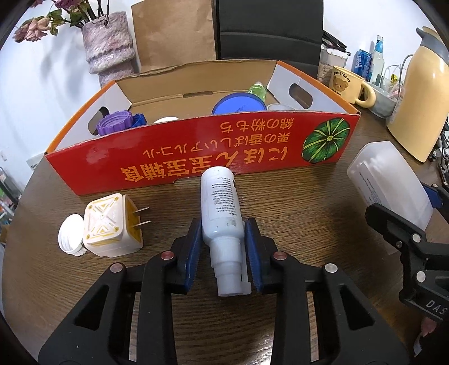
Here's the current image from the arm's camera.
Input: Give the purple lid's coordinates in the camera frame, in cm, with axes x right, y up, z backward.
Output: (-13.5, 7.4, -18.7)
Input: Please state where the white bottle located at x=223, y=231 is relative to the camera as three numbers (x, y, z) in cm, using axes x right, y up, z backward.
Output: (0.0, -3.2, -10.0)
